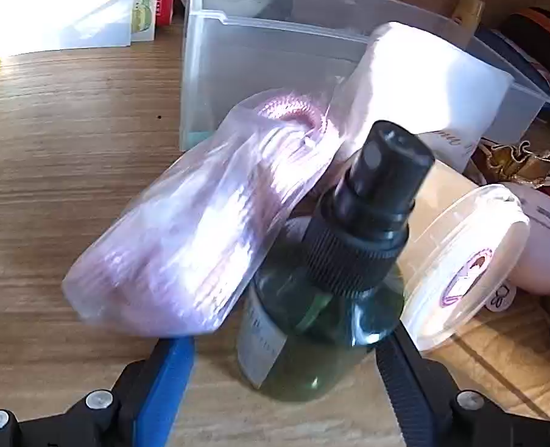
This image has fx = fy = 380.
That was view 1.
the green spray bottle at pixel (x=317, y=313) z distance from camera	0.084 m
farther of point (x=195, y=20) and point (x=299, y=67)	point (x=299, y=67)
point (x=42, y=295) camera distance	0.125 m
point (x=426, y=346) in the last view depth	0.139 m
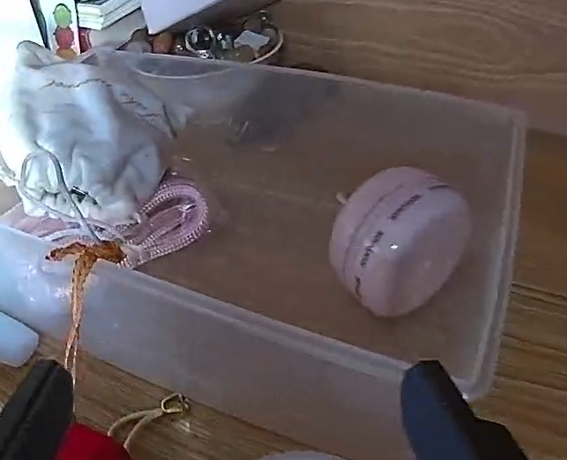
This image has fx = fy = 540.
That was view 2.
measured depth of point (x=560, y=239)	0.280 m
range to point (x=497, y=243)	0.178 m
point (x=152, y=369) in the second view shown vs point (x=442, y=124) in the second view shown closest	point (x=152, y=369) in the second view shown
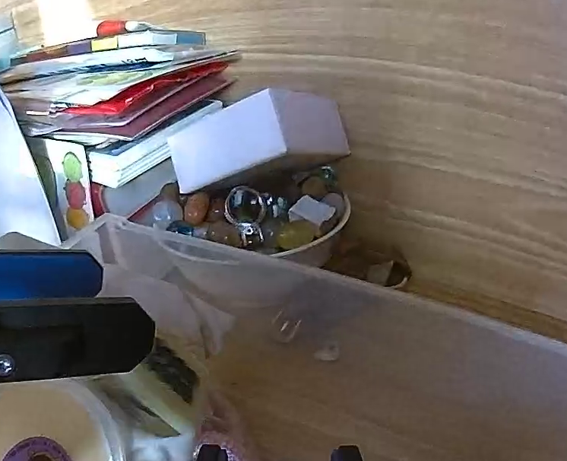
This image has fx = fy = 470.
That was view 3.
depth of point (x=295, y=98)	0.235 m
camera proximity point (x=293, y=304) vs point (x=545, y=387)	point (x=545, y=387)
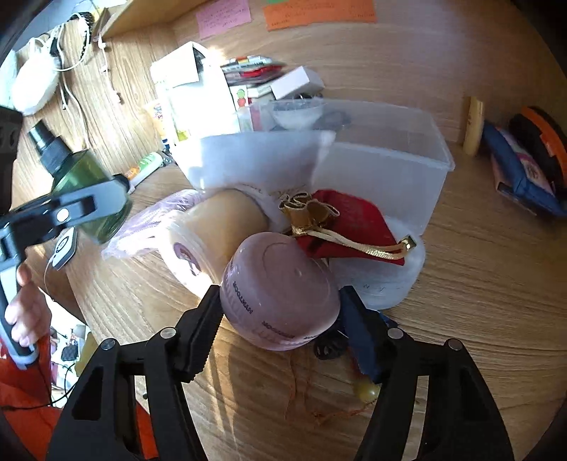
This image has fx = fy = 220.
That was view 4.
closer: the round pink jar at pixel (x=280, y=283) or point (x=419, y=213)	the round pink jar at pixel (x=280, y=283)
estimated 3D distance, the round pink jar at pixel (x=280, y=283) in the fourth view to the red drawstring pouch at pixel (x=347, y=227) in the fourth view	0.050 m
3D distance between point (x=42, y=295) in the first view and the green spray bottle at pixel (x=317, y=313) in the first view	0.109 m
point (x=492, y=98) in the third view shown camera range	0.226 m
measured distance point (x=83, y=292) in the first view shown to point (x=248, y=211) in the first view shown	0.050 m
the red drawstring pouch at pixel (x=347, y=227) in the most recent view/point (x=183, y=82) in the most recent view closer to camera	the red drawstring pouch at pixel (x=347, y=227) in the most recent view
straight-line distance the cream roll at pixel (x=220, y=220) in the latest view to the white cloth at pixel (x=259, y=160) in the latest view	0.047 m
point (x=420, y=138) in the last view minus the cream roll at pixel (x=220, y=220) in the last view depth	0.083 m
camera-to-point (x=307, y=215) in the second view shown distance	0.304 m
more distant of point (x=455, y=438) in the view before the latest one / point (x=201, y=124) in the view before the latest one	point (x=201, y=124) in the view before the latest one
